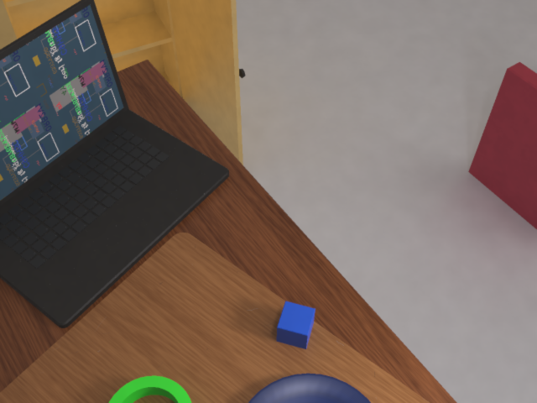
<question>What's the depth to the block at pixel 295,325? Measure in meters. Answer in JSON.</question>
<answer>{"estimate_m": 0.79}</answer>
<question>i need the depth for the laptop at pixel 82,169
Measure in meters. Answer in JSON.</question>
<answer>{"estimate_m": 0.98}</answer>
<question>how far apart the point at 112,162 and the laptop at pixel 82,169
Measure in meters. Answer in JSON.</question>
<answer>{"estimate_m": 0.05}</answer>
<question>Give me the depth of the point at 497,174. Measure in meters. Answer in JSON.</question>
<answer>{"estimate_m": 2.03}</answer>
